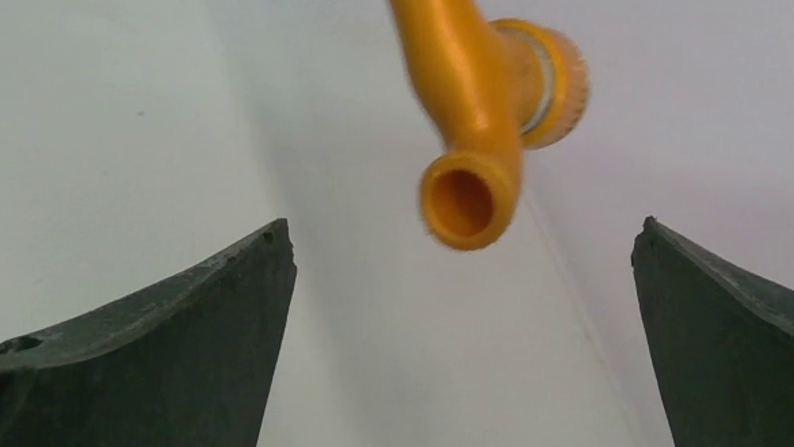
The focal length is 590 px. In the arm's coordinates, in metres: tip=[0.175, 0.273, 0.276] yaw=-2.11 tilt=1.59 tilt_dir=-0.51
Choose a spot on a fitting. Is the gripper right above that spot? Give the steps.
Fitting: at (500, 83)
Going straight down, the gripper lands at: (70, 440)
Offset right in the picture ≈ -0.022 m, ignoring height (the point only appears right of the landing spot because of the viewpoint)
Offset up in the picture ≈ 0.015 m
Picture right, in the arm's axes = (cos(yaw), sin(yaw)) = (cos(-2.11), sin(-2.11)) = (-0.513, -0.858)
Picture up, in the arm's axes = (-sin(yaw), cos(yaw)) = (0.858, -0.513)
Move = offset right * picture right + offset up * picture up = -0.022 * (-0.513, -0.858) + 0.015 * (0.858, -0.513) = (0.024, 0.011) m
Target = tip + move = (0.175, 0.273) + (0.024, 0.011) = (0.199, 0.284) m
Distance to move = sqrt(0.024^2 + 0.011^2) = 0.026 m
Lined up (within 0.02 m)? 0.026 >= 0.02, so no
